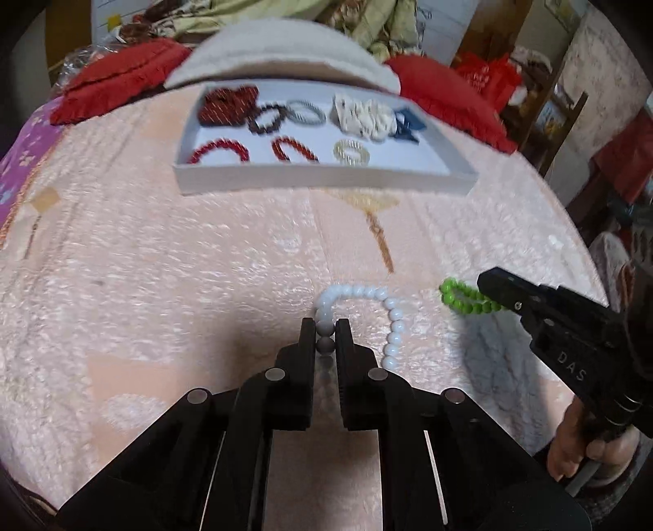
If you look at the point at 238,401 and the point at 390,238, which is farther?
the point at 390,238

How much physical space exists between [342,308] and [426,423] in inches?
4.32

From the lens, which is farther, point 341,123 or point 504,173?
point 504,173

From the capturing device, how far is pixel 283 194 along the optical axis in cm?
21.3

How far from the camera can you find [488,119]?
406 mm

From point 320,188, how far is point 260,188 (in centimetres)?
5.6

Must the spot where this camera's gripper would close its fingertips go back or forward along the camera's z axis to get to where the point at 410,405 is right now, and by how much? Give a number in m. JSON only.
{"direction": "back", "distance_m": 0.066}

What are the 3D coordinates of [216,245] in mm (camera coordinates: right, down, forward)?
(-80, -16, 175)

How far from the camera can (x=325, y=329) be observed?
0.431 ft

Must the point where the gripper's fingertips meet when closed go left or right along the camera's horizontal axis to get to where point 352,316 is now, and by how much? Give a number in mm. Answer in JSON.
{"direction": "right", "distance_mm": 20}

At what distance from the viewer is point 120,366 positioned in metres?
0.115

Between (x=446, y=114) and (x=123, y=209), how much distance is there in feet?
1.877

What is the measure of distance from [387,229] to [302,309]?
0.353 ft

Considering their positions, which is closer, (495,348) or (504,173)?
(495,348)

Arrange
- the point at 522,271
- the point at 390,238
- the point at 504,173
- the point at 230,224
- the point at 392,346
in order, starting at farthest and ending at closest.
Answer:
the point at 504,173
the point at 522,271
the point at 390,238
the point at 230,224
the point at 392,346

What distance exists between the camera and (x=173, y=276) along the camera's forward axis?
155 mm

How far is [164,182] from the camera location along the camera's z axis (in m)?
0.195

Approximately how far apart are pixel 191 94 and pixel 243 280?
341mm

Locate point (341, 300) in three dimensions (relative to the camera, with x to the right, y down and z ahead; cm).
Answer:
(1.3, 2.3, 17.5)

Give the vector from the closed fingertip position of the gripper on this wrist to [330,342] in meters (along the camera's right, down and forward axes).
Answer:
(0.004, 0.004, -0.002)

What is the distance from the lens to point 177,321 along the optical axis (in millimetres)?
142

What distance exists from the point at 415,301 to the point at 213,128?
28.9 cm

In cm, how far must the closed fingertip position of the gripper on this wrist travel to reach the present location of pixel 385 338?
5.8

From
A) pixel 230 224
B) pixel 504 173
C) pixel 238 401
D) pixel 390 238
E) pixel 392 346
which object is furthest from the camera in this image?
pixel 504 173

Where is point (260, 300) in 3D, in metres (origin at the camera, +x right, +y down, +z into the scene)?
(-0.041, 0.021, 0.162)

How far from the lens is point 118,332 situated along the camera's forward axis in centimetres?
12.5

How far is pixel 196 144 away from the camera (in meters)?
0.229
